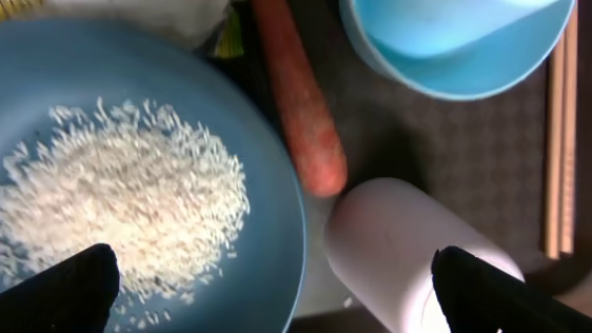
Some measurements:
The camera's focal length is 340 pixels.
jaw tip to the carrot at 311,136 distance	9.3 cm
end effector lateral offset to the rice at 131,184	7.7 cm to the left
the rice at 131,184 offset from the jaw tips along pointing direction	8.6 cm
